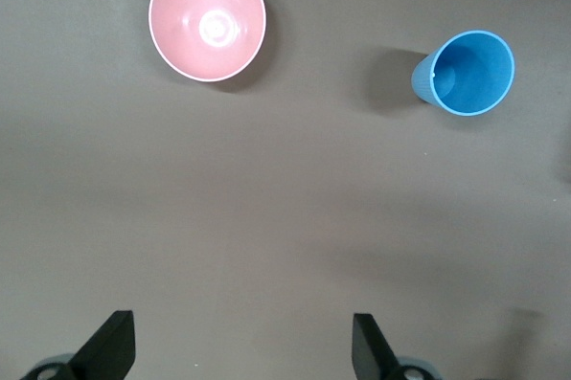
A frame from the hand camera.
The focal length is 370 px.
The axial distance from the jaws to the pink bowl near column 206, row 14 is 0.33 m.
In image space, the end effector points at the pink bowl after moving up.
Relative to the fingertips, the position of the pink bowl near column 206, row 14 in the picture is higher.
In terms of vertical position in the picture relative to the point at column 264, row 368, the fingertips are further up.
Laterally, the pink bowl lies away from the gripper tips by 0.07 m to the left.
